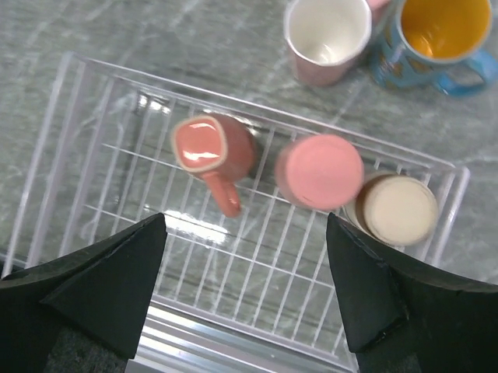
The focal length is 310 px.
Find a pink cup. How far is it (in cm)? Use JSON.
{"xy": [319, 169], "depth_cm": 24.0}
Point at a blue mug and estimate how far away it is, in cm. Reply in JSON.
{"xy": [429, 36], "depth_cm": 36.2}
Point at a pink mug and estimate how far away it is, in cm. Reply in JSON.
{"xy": [213, 145], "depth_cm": 27.5}
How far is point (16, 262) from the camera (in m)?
0.46
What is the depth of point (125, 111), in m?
0.44
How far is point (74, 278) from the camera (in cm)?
7.7
